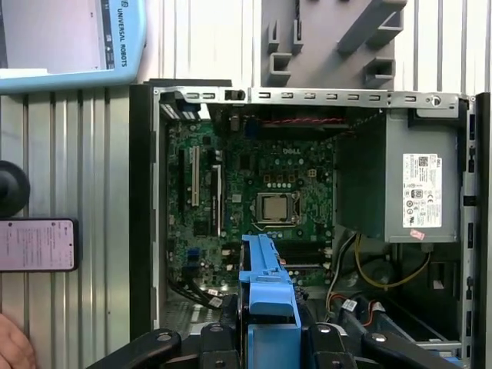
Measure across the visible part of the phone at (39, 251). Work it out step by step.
Actual size ≈ 7.7 cm
Endpoints: (39, 219), (39, 271)
Size in pixels = 271 - 219 = 52 px
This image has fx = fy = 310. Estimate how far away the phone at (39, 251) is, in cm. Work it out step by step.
Distance from the camera = focal length * actual size / size in pixels = 310 * 7.7 / 52 = 45.9 cm
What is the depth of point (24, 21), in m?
0.42
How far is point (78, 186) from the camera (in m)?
0.45
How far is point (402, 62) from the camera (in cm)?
47.4
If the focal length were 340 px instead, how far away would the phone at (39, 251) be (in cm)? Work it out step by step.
Distance from the camera = focal length * actual size / size in pixels = 340 * 7.7 / 52 = 50.3 cm
